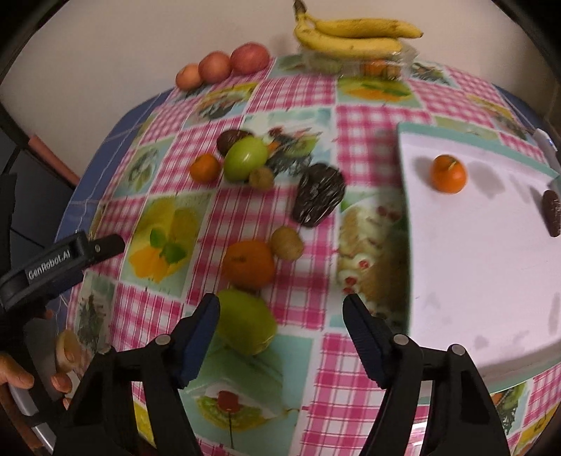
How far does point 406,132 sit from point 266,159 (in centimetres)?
14.8

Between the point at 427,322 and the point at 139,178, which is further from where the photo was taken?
the point at 139,178

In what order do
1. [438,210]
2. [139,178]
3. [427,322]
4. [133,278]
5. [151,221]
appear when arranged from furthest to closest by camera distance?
1. [139,178]
2. [151,221]
3. [133,278]
4. [438,210]
5. [427,322]

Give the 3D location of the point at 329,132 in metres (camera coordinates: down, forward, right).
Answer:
(-0.123, 0.216, 0.056)

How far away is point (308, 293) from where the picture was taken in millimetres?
160

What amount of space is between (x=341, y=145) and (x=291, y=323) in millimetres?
180

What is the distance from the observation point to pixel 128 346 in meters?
0.18

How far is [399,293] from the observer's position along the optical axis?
0.463 feet

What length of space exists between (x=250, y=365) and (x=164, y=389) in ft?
0.37

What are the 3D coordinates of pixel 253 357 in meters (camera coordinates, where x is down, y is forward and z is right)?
(0.090, 0.149, -0.020)

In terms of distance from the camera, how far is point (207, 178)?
0.715ft

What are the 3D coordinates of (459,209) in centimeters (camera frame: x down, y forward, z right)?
(-2.9, 14.4, 16.5)

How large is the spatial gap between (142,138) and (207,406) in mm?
469

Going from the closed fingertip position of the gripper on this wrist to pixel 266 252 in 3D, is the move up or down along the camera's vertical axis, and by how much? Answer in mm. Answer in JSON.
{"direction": "up", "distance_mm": 28}

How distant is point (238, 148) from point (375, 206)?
0.455 ft

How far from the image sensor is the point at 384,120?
7.88 inches

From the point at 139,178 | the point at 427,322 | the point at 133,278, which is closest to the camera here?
the point at 427,322

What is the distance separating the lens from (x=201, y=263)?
0.19 meters

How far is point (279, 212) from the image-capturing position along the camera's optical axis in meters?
0.19

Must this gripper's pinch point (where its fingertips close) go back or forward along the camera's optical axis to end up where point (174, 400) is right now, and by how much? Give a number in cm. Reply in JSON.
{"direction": "back", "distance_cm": 8.6}

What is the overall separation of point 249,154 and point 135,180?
0.23 m

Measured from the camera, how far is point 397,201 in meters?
0.17

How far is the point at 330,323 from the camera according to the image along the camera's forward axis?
0.483ft

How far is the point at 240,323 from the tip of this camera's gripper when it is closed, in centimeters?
3.2

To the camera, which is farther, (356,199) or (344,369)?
(356,199)

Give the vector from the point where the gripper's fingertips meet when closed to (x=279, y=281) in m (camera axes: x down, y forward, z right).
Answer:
(-0.004, 0.040, -0.001)
